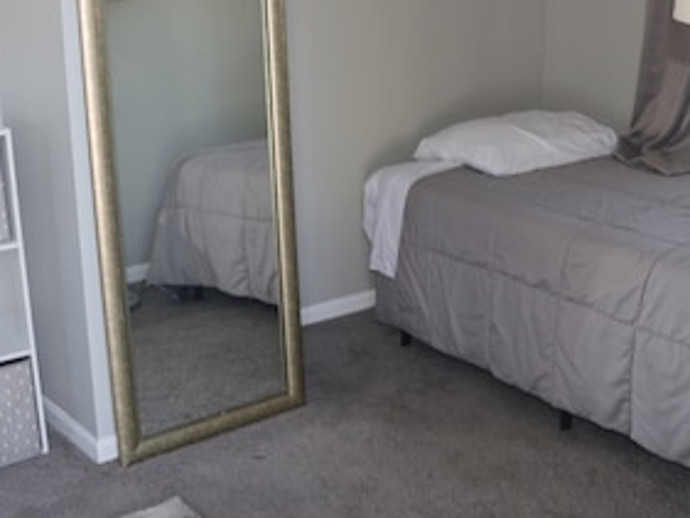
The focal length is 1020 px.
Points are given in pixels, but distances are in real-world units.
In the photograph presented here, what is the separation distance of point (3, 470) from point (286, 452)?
815 mm

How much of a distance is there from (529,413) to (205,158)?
4.32 ft

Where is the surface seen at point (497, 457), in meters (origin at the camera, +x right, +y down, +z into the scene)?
(0.45, 0.59, 3.05)

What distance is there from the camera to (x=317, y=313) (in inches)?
160

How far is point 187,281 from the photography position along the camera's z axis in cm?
330

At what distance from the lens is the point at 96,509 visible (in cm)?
290

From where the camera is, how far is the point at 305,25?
376 cm

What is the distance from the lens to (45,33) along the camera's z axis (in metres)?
2.89

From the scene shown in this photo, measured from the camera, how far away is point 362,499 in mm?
2863

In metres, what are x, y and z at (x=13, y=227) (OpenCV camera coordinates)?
(-0.95, -0.10, 3.07)

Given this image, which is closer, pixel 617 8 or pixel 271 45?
pixel 271 45

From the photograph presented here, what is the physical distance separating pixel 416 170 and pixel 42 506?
66.0 inches

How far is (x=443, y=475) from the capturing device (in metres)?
2.97

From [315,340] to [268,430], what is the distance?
692 mm

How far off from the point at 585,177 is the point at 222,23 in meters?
1.38

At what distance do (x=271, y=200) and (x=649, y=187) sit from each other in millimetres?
1298

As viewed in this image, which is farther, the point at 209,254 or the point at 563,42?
the point at 563,42

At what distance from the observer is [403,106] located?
13.5ft

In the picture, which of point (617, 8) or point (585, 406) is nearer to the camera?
point (585, 406)

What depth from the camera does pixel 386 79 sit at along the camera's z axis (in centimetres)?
403

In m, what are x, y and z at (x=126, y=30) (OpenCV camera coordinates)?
(-0.62, -0.65, 2.94)
